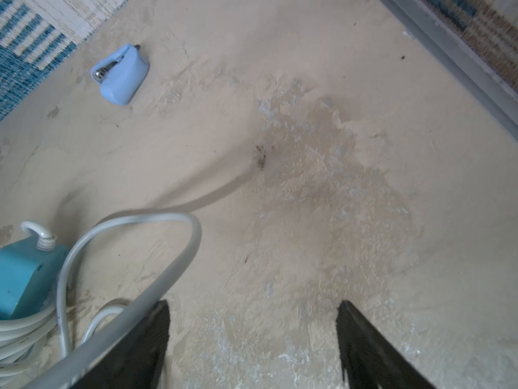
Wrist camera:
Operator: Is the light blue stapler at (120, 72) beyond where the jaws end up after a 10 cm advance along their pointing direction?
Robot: yes
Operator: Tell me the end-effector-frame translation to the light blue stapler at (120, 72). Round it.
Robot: left by 15 cm; up by 9 cm; forward by 20 cm
